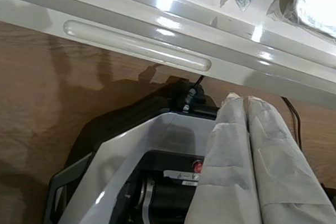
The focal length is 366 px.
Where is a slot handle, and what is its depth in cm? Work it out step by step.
Location: (136, 45)
Edge pixels: (63, 26), (210, 65)
Span in the image = √((210 - 63)² + (65 - 26)²) = 152 px
Physical span ≈ 12.0 cm
Distance from the camera = focal length · physical span / span in the image = 366 · 12.0 / 152 = 28.9 cm
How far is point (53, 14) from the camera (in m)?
0.26
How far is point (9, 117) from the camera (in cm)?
88.2
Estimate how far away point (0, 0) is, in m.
0.25
